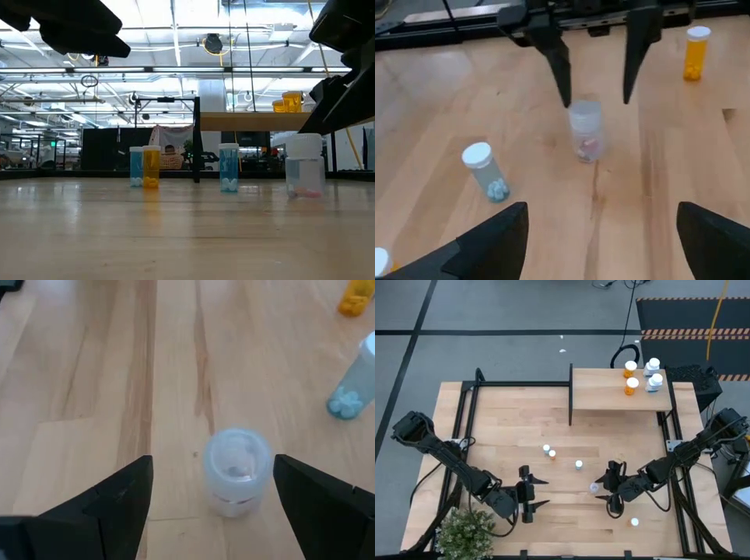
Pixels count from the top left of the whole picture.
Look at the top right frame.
If we only count the gripper's forward direction, how far is the blue bottle at [486, 172] from the fingertips? Roughly is fine. approx. 15 centimetres
From the jaws, how far left or right is the blue bottle at [486, 172]? Roughly is fine. left: 9 centimetres
